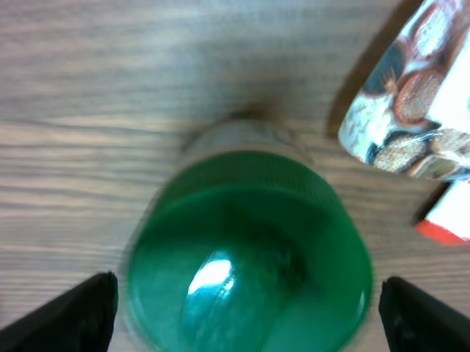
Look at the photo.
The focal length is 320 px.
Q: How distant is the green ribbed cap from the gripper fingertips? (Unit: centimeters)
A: Roughly 2 centimetres
